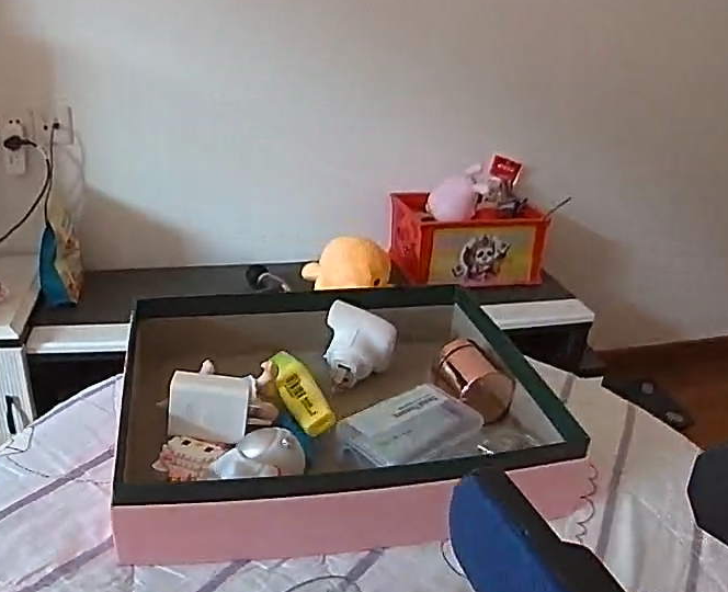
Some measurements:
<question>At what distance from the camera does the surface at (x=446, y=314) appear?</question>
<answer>59.6 cm</answer>
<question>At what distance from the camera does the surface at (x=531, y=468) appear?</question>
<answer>38.3 cm</answer>
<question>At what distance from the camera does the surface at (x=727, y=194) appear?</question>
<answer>190.4 cm</answer>
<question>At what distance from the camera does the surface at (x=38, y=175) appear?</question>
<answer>134.1 cm</answer>
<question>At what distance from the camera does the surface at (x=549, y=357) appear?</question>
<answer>145.8 cm</answer>
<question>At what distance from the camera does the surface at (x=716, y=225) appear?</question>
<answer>193.4 cm</answer>
